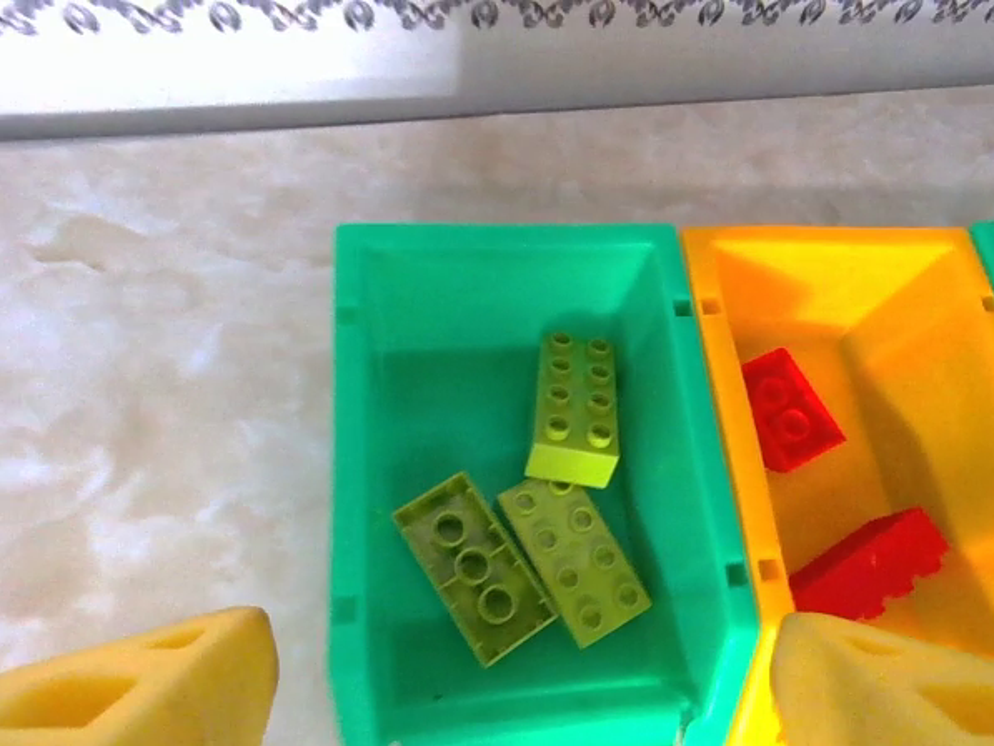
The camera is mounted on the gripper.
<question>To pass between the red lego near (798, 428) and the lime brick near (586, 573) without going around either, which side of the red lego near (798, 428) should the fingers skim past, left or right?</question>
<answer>Left</answer>
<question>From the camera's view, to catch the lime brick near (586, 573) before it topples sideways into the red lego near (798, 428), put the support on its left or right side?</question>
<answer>Right</answer>
